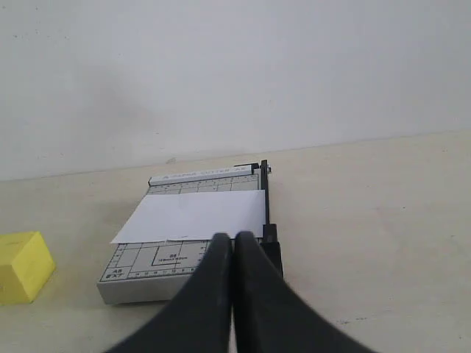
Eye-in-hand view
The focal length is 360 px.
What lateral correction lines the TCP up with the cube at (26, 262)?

I'd say 24.0 centimetres left.

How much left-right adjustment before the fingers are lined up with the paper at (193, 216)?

Close to 4.8 centimetres left.

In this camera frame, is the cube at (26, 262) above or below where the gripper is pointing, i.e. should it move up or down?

Down, in the camera frame.

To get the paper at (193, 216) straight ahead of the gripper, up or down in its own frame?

Move the gripper down.

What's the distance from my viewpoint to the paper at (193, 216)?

Estimated at 47.0 centimetres.

